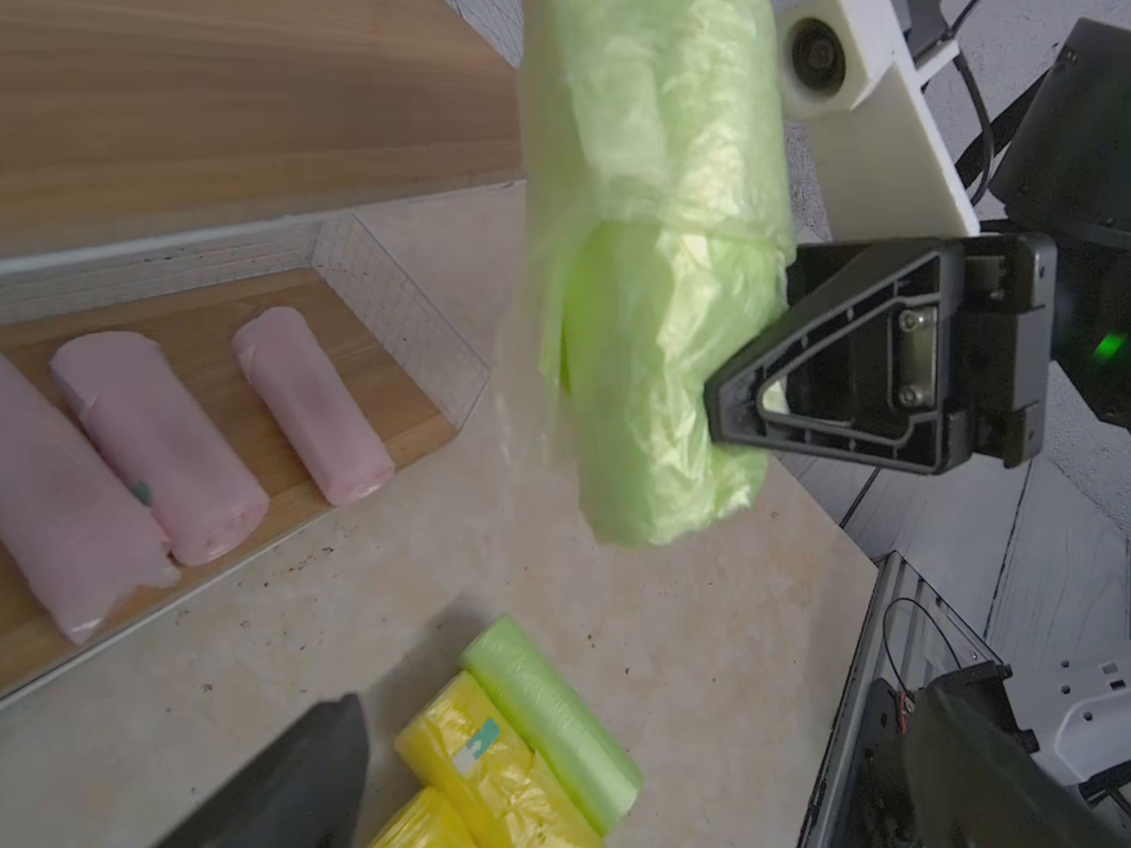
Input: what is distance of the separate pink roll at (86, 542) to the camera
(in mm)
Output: 268 mm
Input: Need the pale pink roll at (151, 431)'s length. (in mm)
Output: 134 mm
